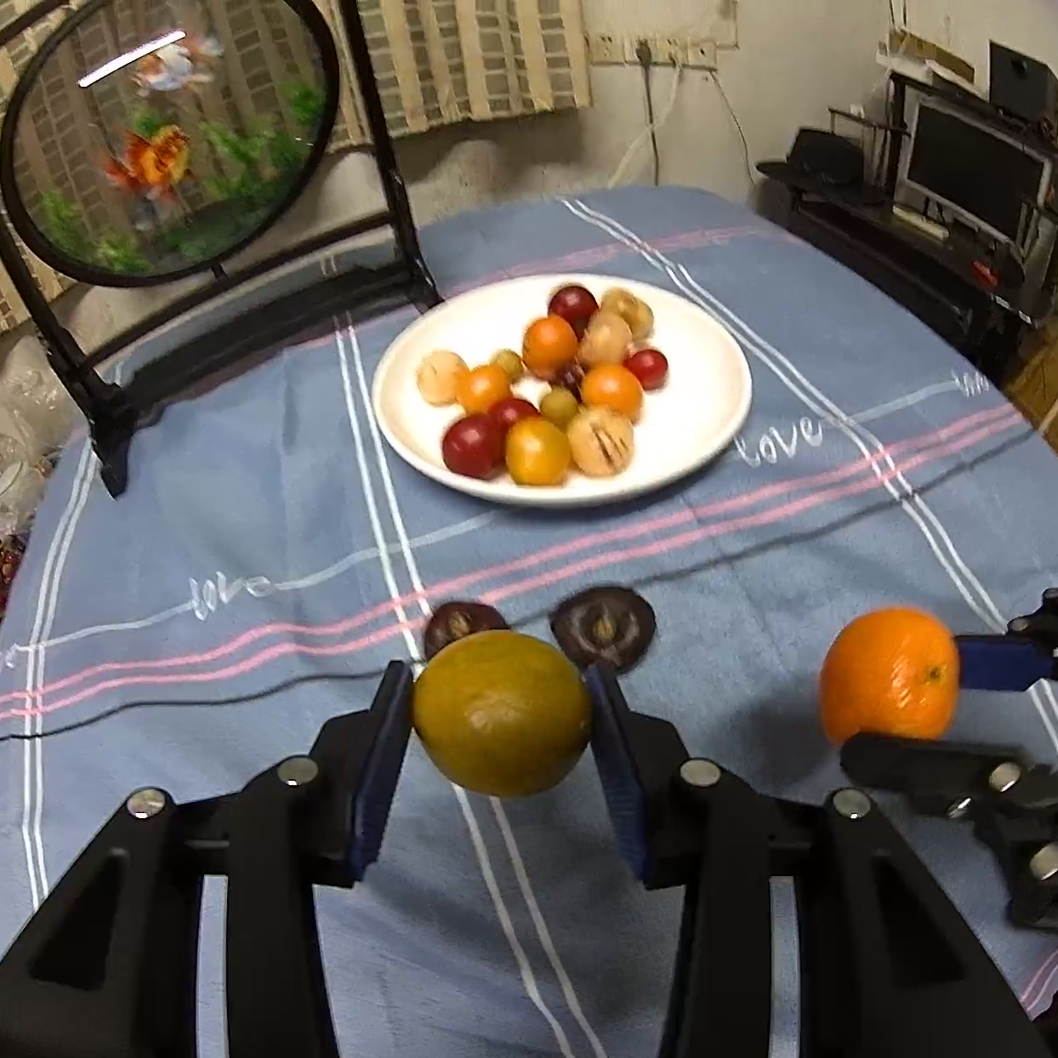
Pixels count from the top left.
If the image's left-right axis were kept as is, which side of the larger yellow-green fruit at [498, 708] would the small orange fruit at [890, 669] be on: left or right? right
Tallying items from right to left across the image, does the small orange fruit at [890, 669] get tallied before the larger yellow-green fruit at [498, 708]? yes
